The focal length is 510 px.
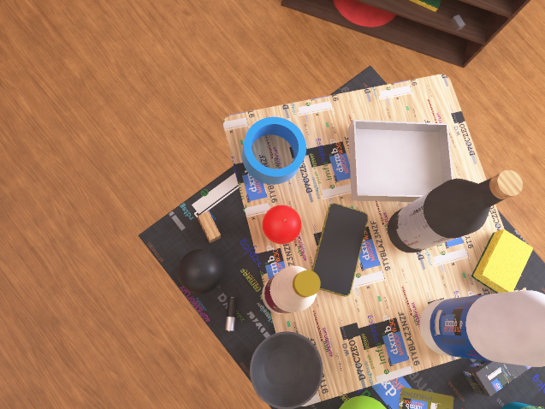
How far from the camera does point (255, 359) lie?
2.486 feet

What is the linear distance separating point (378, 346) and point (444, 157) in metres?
0.339

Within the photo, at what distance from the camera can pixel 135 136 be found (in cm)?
168.2

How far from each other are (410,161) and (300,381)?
0.409 m

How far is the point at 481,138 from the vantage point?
183.1 centimetres

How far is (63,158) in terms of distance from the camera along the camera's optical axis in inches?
64.47

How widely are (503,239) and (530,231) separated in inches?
42.13

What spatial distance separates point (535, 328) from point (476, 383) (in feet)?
0.882

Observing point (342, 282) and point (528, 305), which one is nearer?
point (528, 305)

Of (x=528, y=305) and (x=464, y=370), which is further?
(x=464, y=370)

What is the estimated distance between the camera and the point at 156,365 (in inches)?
60.26

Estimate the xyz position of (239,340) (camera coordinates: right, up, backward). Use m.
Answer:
(-0.051, -0.209, -0.786)

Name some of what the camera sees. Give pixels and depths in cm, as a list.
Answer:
- sponge (502, 262): 82.8 cm
- bottle (291, 290): 61.4 cm

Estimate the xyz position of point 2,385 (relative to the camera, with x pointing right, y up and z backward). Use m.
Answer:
(-0.770, -0.515, -1.471)

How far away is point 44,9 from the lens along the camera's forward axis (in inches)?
68.72

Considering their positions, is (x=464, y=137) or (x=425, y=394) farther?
(x=464, y=137)

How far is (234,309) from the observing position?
78.3 cm

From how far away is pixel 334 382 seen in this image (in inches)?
30.97
